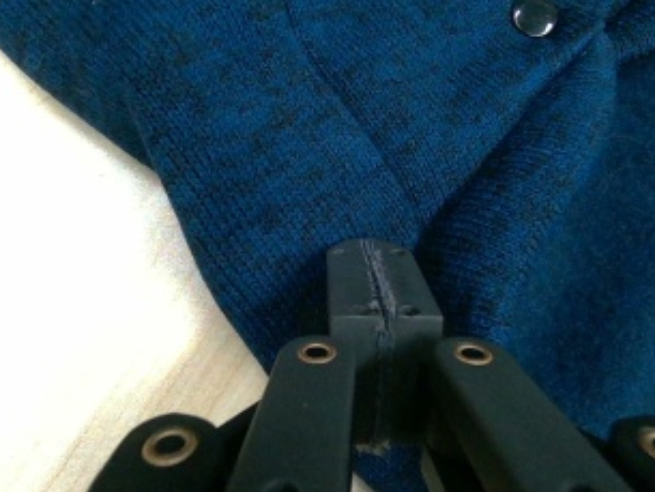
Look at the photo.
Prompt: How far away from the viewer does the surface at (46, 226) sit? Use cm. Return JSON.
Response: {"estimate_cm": 10.8}

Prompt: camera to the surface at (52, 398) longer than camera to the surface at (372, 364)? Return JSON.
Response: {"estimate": true}

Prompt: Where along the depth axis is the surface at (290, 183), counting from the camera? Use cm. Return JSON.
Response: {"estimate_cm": 9.7}

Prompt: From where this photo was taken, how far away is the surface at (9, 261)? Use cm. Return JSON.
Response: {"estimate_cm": 10.5}

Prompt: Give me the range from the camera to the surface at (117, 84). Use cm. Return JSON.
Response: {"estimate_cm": 9.4}

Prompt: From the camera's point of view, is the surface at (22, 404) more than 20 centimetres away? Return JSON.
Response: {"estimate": false}

